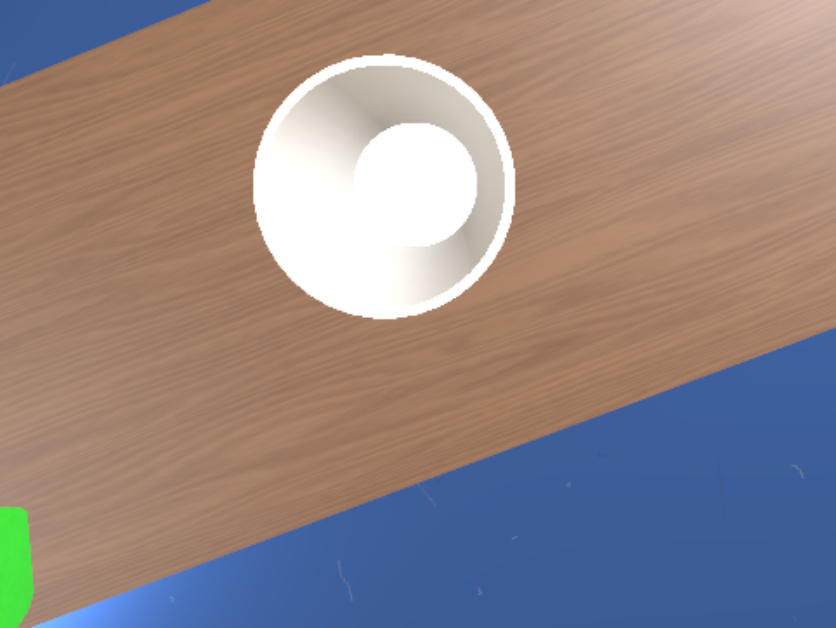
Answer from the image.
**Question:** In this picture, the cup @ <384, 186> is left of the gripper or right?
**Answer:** left

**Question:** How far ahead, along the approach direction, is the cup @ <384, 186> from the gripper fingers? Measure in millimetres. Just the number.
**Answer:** 312

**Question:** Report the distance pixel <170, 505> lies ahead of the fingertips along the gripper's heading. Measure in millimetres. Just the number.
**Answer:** 298

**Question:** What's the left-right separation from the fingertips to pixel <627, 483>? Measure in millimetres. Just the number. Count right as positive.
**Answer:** 69

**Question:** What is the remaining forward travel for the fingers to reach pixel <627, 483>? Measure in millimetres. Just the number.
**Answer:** 292

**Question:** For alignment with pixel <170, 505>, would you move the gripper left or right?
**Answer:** left

